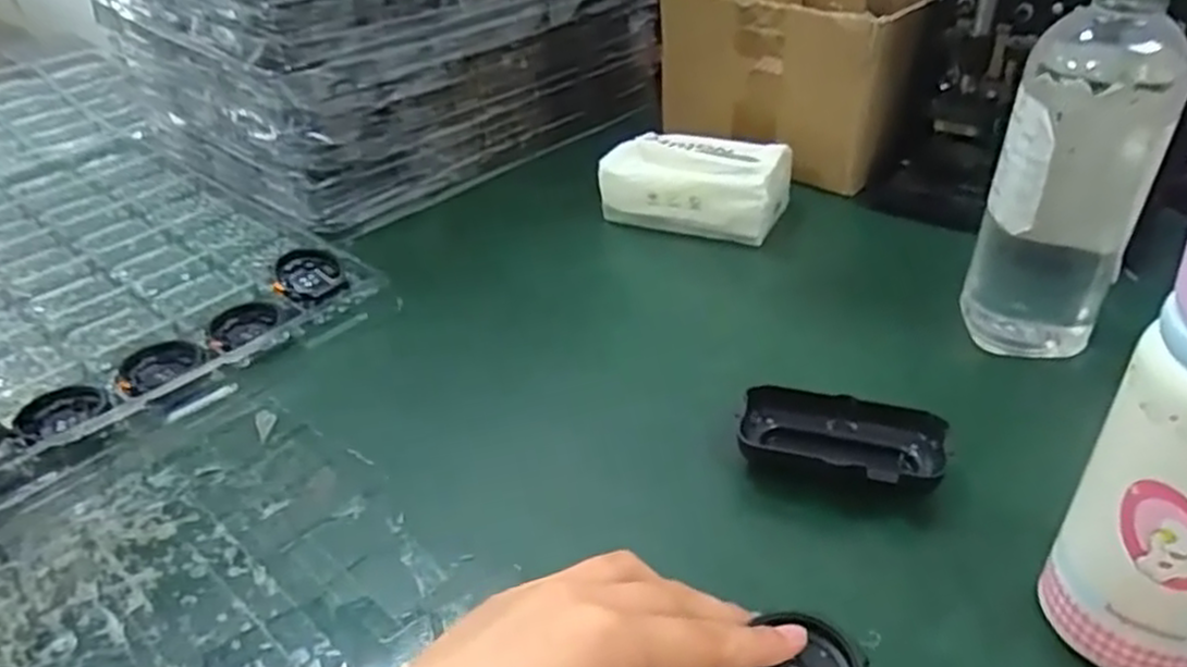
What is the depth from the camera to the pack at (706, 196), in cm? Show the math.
Opposite edges: (597, 177), (790, 196)
Physical size across the view: about 16.1 cm
Apparent size = sqrt((790 - 597)^2 + (196 - 177)^2) = 194 px
Focal length: about 790 px
Distance from the camera = focal length * physical size / apparent size = 790 * 16.1 / 194 = 65.6 cm
